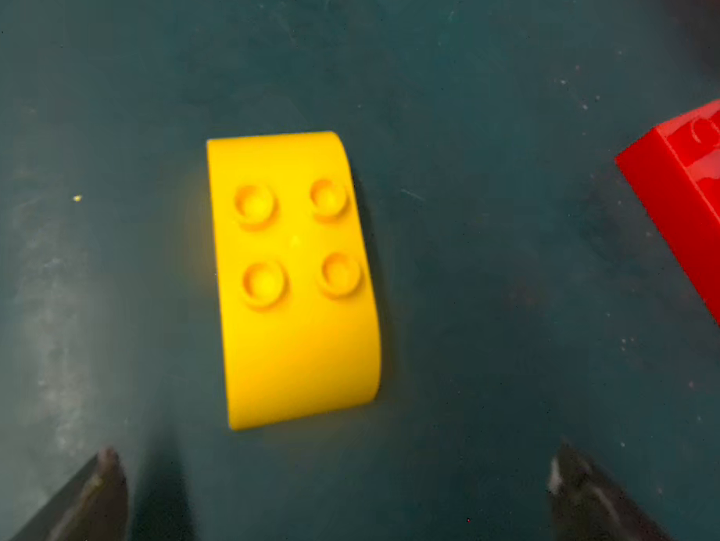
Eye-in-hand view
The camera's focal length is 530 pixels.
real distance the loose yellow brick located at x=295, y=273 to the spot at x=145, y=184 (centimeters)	4.8
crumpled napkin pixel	Not found.
